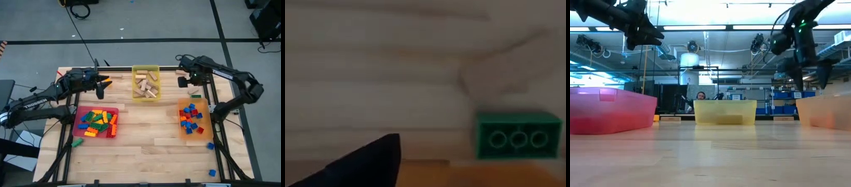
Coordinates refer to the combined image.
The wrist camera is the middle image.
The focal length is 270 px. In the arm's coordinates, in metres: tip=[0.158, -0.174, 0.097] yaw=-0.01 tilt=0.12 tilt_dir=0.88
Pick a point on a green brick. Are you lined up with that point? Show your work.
Green brick: at (516, 134)
Where the gripper would land: (465, 85)
Gap right in the picture ≈ 0.039 m
Gap up in the picture ≈ -0.037 m
Picture right, in the arm's axes = (cos(yaw), sin(yaw)) = (cos(-0.01), sin(-0.01)) = (1.000, -0.010)
Picture up, in the arm's axes = (-sin(yaw), cos(yaw)) = (0.010, 1.000)
Move = gap right × picture right + gap up × picture up = 0.039 × (1.000, -0.010) + (-0.037) × (0.010, 1.000) = (0.039, -0.037) m
Target = tip + move = (0.158, -0.174) + (0.039, -0.037) = (0.197, -0.211) m
Length of the move = √(0.039² + (-0.037)²) = 0.054 m
Lined up (within 0.02 m)? 0.054 ≥ 0.02, so no
